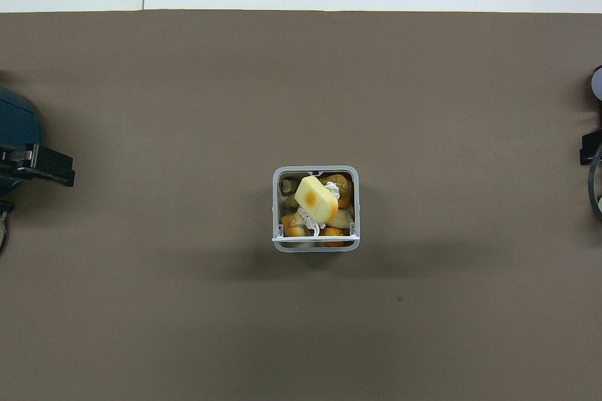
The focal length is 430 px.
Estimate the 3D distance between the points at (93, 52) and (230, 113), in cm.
31.6
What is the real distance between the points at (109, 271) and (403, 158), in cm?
62.5
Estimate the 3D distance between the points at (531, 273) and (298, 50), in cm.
65.1
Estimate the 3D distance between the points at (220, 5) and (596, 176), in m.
0.842
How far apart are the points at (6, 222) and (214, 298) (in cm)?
44.3
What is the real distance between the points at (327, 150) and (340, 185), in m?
0.140
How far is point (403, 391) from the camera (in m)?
0.815
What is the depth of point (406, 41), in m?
0.889
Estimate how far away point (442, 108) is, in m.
0.877
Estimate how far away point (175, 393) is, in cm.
81.5
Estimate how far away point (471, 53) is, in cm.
88.7
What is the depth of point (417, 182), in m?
0.857
